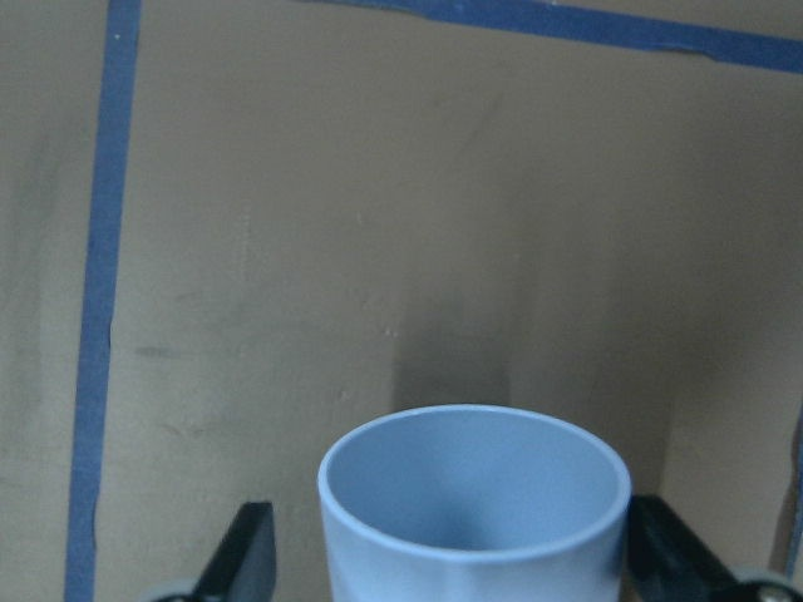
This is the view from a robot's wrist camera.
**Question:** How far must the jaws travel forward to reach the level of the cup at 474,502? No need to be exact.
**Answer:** 2 centimetres

